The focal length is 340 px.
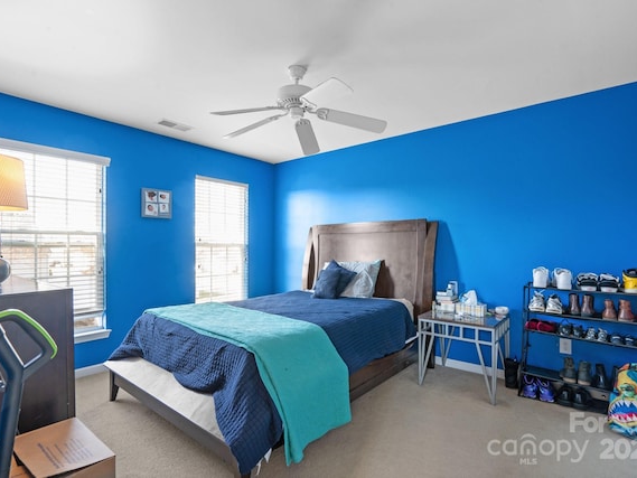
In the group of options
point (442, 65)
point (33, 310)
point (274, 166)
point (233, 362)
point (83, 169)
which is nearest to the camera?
point (33, 310)

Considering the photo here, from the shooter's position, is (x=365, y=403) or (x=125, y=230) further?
(x=125, y=230)

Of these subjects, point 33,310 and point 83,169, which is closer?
point 33,310

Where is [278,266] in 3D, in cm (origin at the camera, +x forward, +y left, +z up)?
(548, 63, -45)

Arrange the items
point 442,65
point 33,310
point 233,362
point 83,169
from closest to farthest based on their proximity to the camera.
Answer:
point 33,310 < point 233,362 < point 442,65 < point 83,169

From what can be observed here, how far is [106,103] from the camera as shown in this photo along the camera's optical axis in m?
3.26

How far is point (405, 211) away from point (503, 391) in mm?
2083

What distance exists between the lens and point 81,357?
137 inches

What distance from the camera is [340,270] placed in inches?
156

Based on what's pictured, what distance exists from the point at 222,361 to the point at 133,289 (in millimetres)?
2325

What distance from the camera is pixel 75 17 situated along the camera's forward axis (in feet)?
6.63

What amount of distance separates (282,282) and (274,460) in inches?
133

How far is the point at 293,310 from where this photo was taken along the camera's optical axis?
312 cm

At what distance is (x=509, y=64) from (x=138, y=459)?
11.9 ft

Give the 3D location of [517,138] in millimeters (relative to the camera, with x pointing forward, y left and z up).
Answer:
(3287, -1930, 974)

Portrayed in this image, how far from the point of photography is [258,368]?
6.47ft

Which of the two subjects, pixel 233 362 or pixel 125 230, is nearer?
pixel 233 362

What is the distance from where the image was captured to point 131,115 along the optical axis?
3.56 meters

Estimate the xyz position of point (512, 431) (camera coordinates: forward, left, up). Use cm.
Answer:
(238, -136, -135)

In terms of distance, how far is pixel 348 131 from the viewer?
393 centimetres

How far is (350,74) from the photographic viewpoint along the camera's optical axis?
2639mm

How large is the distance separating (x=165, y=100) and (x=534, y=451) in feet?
13.0

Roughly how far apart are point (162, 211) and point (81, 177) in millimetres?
856
